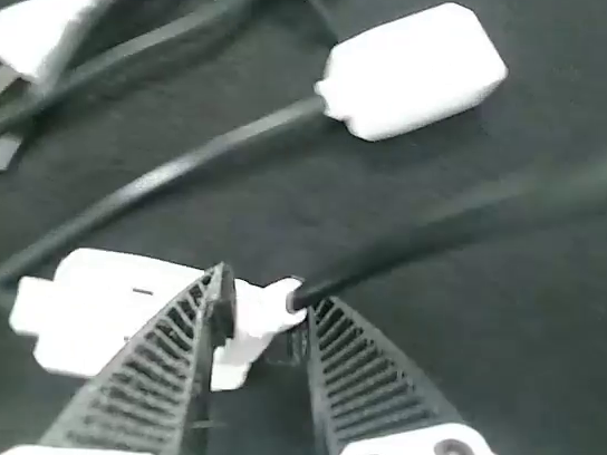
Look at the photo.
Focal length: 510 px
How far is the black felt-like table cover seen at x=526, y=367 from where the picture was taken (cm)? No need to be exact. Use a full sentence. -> The black felt-like table cover seen at x=526, y=367 is at a depth of 15 cm.
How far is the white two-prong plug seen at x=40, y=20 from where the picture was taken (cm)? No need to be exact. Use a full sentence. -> The white two-prong plug seen at x=40, y=20 is at a depth of 16 cm.
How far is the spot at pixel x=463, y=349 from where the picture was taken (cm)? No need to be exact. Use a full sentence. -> The spot at pixel x=463, y=349 is at a depth of 15 cm.
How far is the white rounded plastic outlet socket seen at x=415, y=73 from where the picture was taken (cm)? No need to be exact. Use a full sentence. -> The white rounded plastic outlet socket seen at x=415, y=73 is at a depth of 15 cm.
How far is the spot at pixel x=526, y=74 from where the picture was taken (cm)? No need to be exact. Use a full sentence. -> The spot at pixel x=526, y=74 is at a depth of 18 cm.
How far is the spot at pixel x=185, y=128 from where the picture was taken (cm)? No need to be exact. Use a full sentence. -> The spot at pixel x=185, y=128 is at a depth of 16 cm.
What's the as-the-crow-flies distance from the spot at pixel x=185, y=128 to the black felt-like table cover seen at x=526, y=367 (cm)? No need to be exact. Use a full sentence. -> A string stretched from the spot at pixel x=185, y=128 to the black felt-like table cover seen at x=526, y=367 would measure 13 cm.
